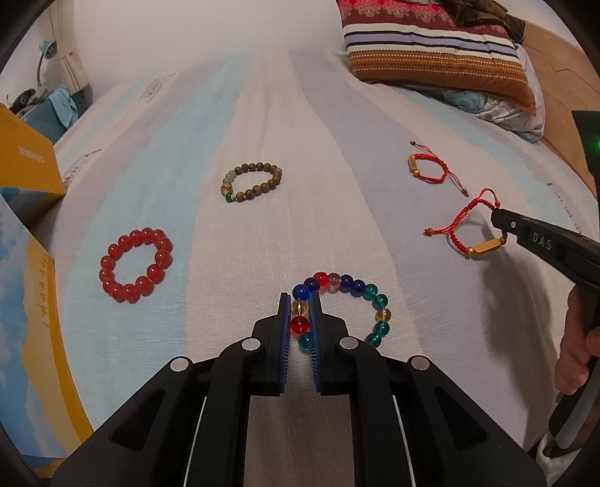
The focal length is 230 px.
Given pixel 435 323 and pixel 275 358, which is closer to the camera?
pixel 275 358

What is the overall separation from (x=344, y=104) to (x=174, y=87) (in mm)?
606

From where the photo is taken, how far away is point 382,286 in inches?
5.88

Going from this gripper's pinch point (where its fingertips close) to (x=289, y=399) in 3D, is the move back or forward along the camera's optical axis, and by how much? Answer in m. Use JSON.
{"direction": "back", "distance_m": 0.023}

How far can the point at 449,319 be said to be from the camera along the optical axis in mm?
134

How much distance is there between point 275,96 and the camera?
16.81 inches

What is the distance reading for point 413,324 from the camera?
13.3cm

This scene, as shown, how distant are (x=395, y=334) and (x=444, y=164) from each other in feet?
0.77

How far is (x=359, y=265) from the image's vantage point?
160mm

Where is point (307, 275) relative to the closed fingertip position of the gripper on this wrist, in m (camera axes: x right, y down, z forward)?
(0.006, -0.015, 0.024)

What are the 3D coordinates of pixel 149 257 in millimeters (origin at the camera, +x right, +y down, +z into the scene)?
(-123, 9, 162)

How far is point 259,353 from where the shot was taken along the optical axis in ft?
0.24

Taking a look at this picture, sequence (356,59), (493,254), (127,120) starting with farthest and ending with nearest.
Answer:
(356,59)
(127,120)
(493,254)

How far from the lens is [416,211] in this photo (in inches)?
7.59

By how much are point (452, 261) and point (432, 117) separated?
418mm

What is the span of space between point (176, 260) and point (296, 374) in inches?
4.78

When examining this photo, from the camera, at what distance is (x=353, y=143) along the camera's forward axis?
0.27 m

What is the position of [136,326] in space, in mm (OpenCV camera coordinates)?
(-116, 57, 128)

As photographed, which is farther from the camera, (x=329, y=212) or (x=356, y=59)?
(x=356, y=59)

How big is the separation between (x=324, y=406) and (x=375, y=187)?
0.627 ft

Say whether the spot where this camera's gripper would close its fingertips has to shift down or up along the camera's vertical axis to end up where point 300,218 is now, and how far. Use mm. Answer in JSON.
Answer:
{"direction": "up", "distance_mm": 57}

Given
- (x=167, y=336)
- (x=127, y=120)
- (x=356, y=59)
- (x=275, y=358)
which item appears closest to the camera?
(x=275, y=358)

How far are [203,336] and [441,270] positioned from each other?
0.18 metres

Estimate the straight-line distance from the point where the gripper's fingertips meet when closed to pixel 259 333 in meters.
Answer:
0.04

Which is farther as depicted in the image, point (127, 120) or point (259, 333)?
point (127, 120)

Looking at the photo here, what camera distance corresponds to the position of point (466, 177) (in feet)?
0.78

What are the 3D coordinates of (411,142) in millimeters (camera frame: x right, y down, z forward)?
(165, -151, 282)
